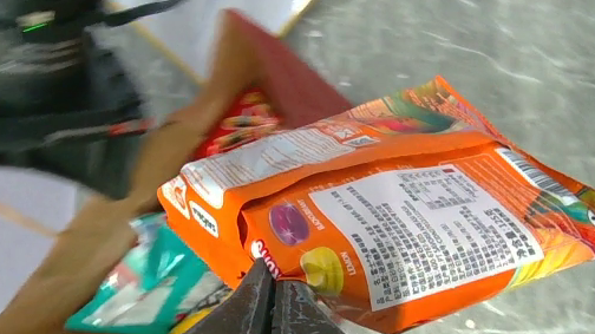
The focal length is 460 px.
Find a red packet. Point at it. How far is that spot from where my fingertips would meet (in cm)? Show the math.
Where the fingertips would meet: at (301, 271), depth ≈ 14.9 cm
Red packet: at (249, 120), depth ≈ 33.3 cm
Ahead = object depth - fingertip depth = 33.3 - 14.9 = 18.4 cm
Right of the fingertips ≈ -3.6 cm
Down from the fingertips ≈ -8.5 cm
Total distance = √(ahead² + right² + down²) = √(18.4² + (-3.6)² + (-8.5)²) = 20.6 cm
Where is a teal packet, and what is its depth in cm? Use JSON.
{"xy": [161, 281], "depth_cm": 37.3}
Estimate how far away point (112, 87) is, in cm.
23.4
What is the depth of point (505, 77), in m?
0.457
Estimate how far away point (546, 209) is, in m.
0.174
